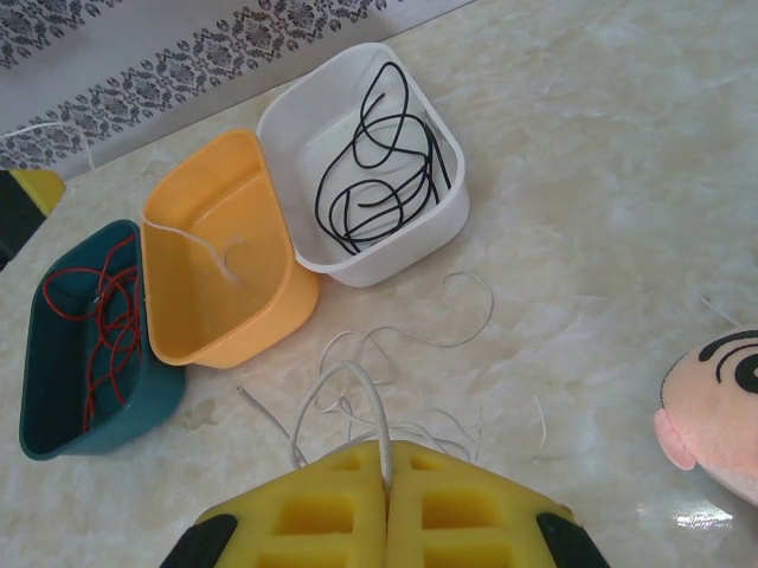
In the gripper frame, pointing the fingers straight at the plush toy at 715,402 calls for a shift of 6.3 in to the right and 2.8 in down.
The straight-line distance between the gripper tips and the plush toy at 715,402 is 8.1 in.
